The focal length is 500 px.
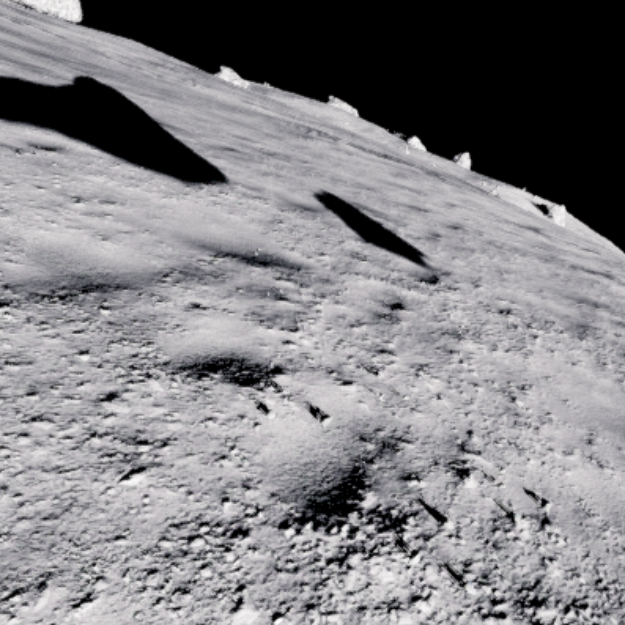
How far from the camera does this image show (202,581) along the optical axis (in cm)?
188

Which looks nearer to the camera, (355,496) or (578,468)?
(355,496)

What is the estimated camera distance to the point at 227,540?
6.76 ft

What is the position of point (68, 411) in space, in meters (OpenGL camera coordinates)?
(-1.10, -0.45, -2.43)

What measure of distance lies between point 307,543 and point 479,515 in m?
1.02

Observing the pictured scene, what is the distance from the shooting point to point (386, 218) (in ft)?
28.1

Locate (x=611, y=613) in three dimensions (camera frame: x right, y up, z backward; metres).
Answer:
(1.42, -1.42, -2.27)

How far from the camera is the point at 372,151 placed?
17.6 metres

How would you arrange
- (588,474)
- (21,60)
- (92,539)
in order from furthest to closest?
1. (21,60)
2. (588,474)
3. (92,539)

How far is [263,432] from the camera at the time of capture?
8.86 ft

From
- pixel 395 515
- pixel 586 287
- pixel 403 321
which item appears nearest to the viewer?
pixel 395 515

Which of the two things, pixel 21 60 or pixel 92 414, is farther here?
pixel 21 60

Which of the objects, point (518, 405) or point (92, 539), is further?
point (518, 405)

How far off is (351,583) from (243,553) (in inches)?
17.9

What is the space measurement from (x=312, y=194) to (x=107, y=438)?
644 cm

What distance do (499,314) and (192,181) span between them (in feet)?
13.6

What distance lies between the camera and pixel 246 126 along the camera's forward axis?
1297 cm

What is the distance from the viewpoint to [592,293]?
28.2 ft

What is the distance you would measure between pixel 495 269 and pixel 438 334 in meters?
3.69

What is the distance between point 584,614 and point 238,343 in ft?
7.91

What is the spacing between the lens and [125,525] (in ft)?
6.55

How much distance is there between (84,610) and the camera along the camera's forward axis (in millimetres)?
1692

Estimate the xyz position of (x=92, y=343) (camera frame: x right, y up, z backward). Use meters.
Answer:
(-1.20, -0.17, -2.93)
